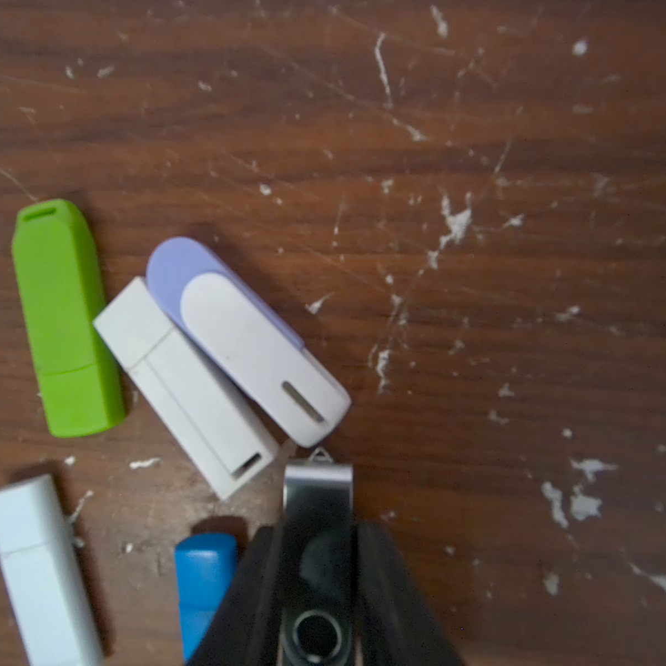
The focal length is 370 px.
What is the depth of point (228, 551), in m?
0.100
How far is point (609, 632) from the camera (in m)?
0.092
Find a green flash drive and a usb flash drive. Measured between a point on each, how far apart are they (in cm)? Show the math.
Green flash drive: pixel (56, 265), depth ≈ 10.2 cm
Usb flash drive: pixel (230, 322), depth ≈ 9.4 cm
Difference across the image ≈ 5.1 cm
Depth difference = 10.2 - 9.4 = 0.8 cm
Straight-line distance = sqrt(difference across the image^2 + depth difference^2) = sqrt(5.1^2 + 0.8^2) = 5.2 cm
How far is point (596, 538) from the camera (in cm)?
9.2
